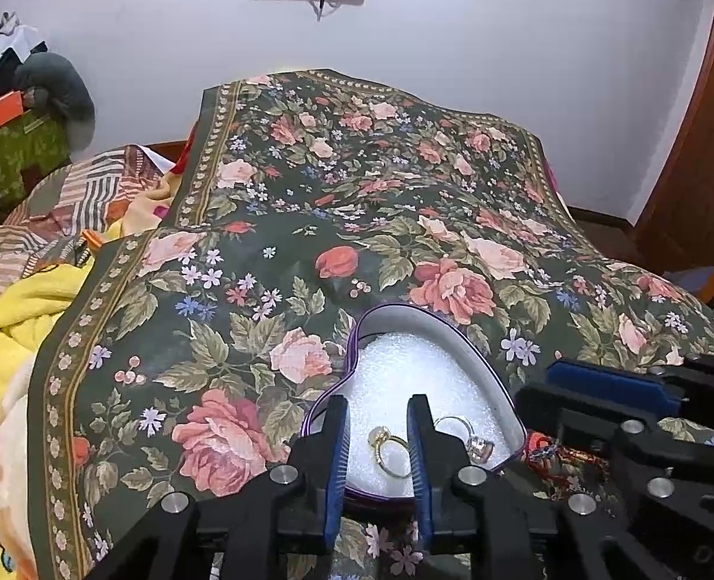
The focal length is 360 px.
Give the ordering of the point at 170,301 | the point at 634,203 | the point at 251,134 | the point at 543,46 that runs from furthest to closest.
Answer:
1. the point at 634,203
2. the point at 543,46
3. the point at 251,134
4. the point at 170,301

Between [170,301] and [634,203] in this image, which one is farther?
[634,203]

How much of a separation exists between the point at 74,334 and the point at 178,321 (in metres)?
0.08

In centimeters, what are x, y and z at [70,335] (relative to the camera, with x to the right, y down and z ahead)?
(-19.1, 2.6, 18.2)

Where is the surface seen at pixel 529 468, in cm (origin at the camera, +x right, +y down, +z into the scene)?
(9.4, 9.8, 16.5)

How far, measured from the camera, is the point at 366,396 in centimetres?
16.1

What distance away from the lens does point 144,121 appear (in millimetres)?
1204

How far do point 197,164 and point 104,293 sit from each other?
1.009 ft

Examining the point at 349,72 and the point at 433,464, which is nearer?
the point at 433,464

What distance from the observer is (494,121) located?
754mm

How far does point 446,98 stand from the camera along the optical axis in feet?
4.44

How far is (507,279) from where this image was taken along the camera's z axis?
256 mm

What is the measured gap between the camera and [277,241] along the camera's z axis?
255 mm

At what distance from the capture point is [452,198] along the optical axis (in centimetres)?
41.0

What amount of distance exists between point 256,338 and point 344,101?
60.4cm

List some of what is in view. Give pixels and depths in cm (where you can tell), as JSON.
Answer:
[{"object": "gold ring", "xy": [387, 448]}, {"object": "heart-shaped box", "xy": [440, 360], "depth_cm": 17.8}]

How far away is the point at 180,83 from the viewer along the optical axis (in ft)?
3.74

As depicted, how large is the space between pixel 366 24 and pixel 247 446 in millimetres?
1451
